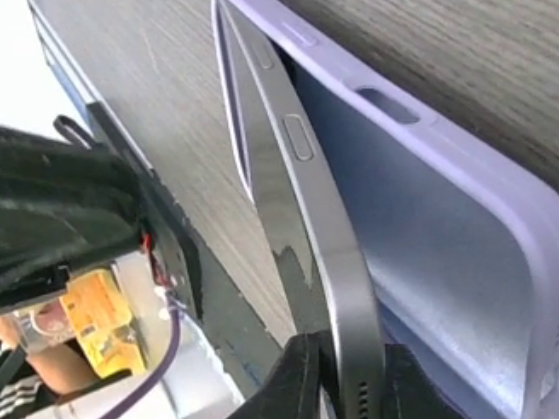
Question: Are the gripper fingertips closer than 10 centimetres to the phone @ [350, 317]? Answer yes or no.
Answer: Yes

